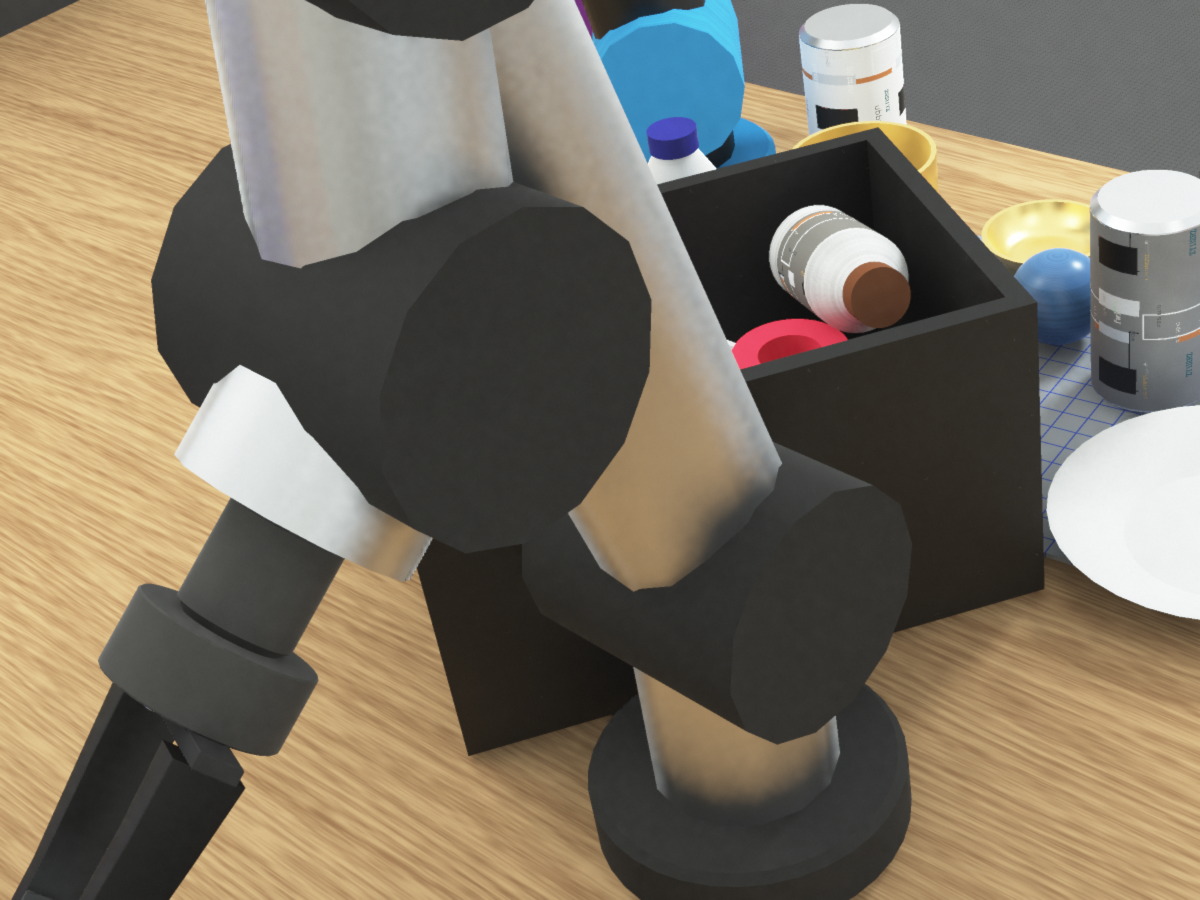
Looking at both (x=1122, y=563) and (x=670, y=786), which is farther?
(x=1122, y=563)

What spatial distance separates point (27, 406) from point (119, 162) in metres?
0.358

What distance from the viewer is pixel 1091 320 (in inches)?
41.50

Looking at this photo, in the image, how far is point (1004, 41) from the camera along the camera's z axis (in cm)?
300.7

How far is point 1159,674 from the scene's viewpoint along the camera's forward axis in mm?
896

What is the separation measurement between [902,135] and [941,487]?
0.339 meters

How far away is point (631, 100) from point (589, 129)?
66.4 centimetres

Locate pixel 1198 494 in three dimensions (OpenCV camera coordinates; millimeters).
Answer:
(312, 23, 987)

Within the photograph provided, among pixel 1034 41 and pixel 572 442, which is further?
pixel 1034 41

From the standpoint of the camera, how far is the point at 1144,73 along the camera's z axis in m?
2.843

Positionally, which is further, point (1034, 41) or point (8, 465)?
point (1034, 41)

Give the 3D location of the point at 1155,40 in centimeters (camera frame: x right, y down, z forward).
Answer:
(85.9, -63.3, 292.7)

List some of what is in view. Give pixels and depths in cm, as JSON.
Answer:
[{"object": "can", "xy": [1146, 291], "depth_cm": 100.6}, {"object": "bowl", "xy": [1037, 230], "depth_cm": 122.2}]

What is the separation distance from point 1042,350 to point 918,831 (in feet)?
1.254

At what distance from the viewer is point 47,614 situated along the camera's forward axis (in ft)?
3.509

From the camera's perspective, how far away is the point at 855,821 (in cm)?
80.5

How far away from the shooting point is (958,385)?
0.870m

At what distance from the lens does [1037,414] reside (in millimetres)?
890
